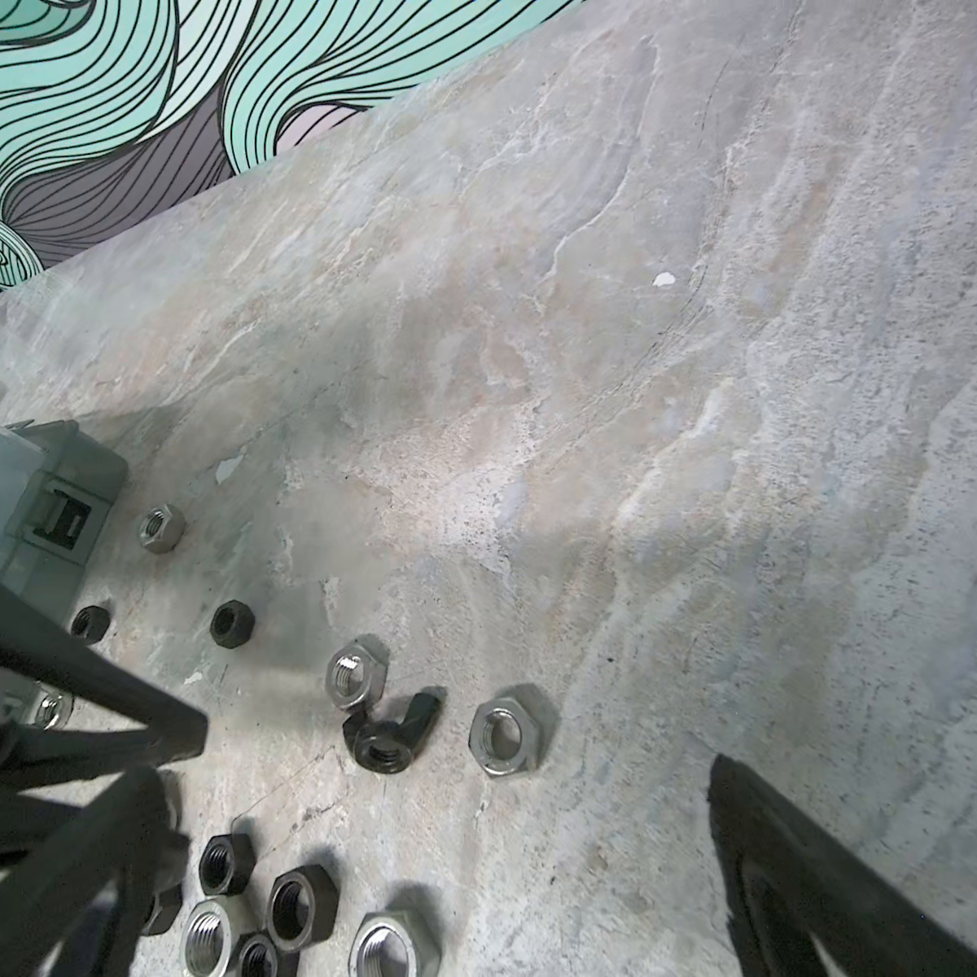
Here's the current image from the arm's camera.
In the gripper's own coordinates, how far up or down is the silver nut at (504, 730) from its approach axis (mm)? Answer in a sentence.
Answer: The gripper should go 62 millimetres down.
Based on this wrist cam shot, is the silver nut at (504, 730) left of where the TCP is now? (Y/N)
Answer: N.
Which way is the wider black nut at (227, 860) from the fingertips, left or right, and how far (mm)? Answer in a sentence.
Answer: It comes to 76 millimetres to the left.
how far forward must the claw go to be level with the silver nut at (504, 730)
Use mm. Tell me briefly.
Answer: 64 millimetres ahead.
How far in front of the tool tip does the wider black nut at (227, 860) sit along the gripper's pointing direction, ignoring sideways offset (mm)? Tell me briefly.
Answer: 64 millimetres more.
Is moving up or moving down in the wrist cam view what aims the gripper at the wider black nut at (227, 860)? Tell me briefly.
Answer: Down, in its own frame.
